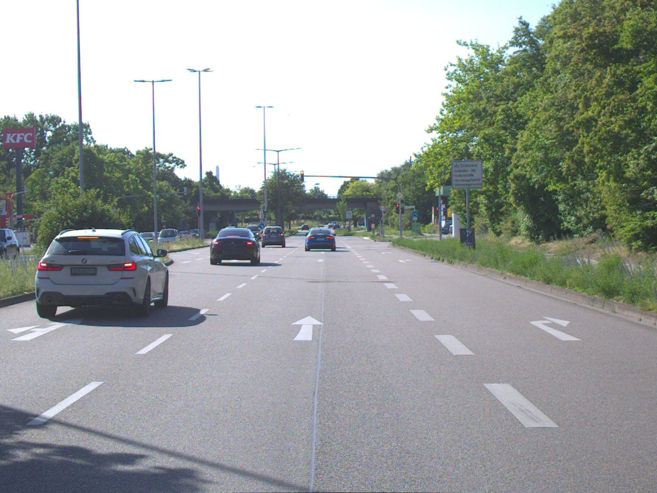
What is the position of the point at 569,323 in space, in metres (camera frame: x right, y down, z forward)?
(3.78, 1.19, 22.07)

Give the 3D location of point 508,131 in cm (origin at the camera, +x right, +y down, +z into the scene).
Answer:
(884, -563, 6910)

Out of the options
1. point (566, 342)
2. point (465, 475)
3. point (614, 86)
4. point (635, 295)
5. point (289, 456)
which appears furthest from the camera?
point (614, 86)

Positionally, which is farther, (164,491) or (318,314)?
(318,314)

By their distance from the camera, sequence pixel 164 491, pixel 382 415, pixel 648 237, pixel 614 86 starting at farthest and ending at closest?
pixel 614 86
pixel 648 237
pixel 382 415
pixel 164 491

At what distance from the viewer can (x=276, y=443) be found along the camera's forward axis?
9929 millimetres

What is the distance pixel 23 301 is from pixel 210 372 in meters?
12.9

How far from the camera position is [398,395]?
12.7 metres

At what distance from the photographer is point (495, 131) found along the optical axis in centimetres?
6951

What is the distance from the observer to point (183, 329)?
20.9 m

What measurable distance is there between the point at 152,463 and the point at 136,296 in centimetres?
1294

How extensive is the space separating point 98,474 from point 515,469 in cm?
262

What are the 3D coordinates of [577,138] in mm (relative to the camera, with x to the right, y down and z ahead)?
(9433, -4062, 53174)

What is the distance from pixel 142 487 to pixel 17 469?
42.6 inches

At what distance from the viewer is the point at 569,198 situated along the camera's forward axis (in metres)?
63.7

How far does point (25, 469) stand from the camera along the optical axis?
8850 millimetres

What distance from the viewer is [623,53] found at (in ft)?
133

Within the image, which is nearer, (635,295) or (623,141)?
(635,295)

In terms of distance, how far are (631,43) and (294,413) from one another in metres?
29.2

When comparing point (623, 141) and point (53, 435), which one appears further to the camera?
point (623, 141)

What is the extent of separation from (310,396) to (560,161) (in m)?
44.7

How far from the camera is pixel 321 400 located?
1242 centimetres

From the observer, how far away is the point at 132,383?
13.8 metres
